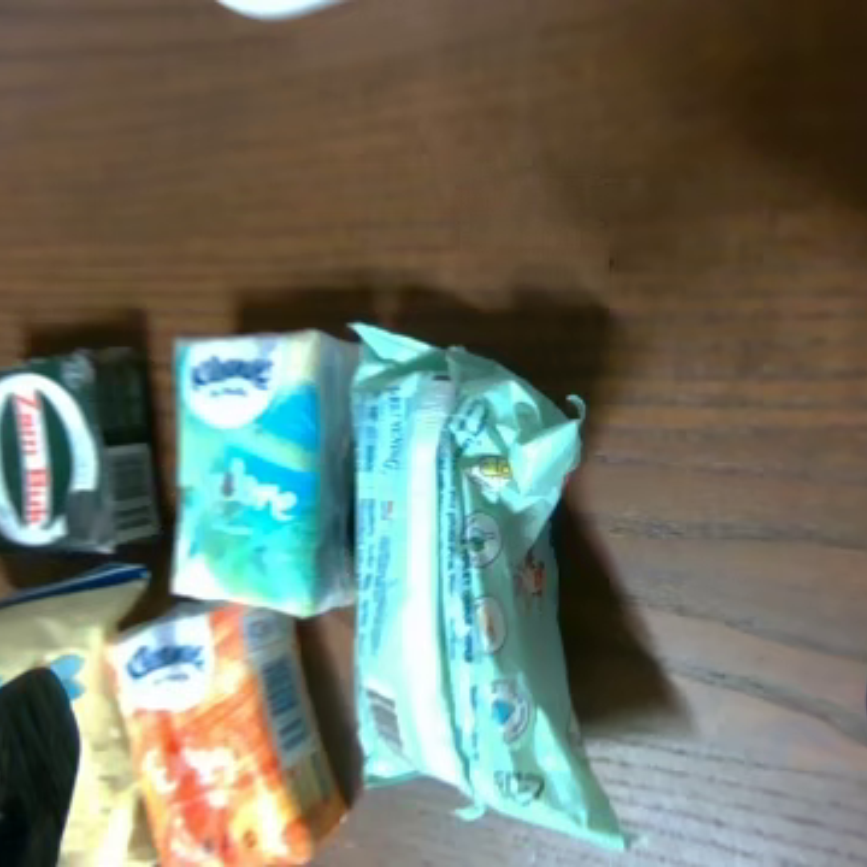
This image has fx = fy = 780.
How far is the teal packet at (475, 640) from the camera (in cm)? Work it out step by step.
Physical size ≈ 10.4 cm
Edges: (444, 350), (494, 807)
Size in pixels = sqrt((494 - 444)^2 + (807 - 350)^2) = 460 px
Depth = focal length * physical size / size in pixels = 780 * 10.4 / 460 = 17.6 cm
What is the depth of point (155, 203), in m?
0.256
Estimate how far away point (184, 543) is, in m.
0.221
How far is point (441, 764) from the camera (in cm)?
17.9
